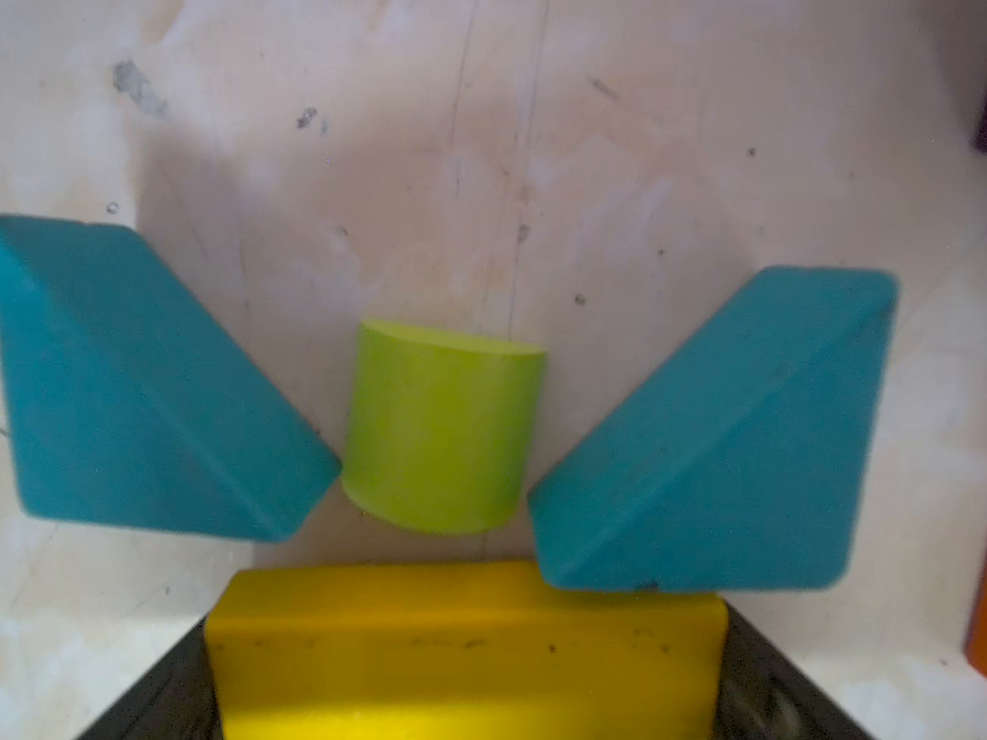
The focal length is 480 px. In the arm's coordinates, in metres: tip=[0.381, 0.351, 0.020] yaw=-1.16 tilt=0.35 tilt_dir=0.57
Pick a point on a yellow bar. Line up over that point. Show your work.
Yellow bar: pixel (467, 685)
Spot straight below the gripper: (454, 640)
Error right in the image: about 0.003 m
Error up in the image: about 0.001 m
Image right, in the arm's axes = (cos(yaw), sin(yaw)) = (cos(-1.16), sin(-1.16)) = (0.399, -0.917)
Image up, in the arm's axes = (-sin(yaw), cos(yaw)) = (0.917, 0.399)
Move = error right * image right + error up * image up = 0.003 * (0.399, -0.917) + 0.001 * (0.917, 0.399) = (0.002, -0.002) m
Goal = tip + move = (0.381, 0.351) + (0.002, -0.002) = (0.383, 0.349) m
Distance to move = sqrt(0.002^2 + (-0.002)^2) = 0.003 m
Lined up before the move (within 0.02 m)? 0.003 < 0.02, so yes
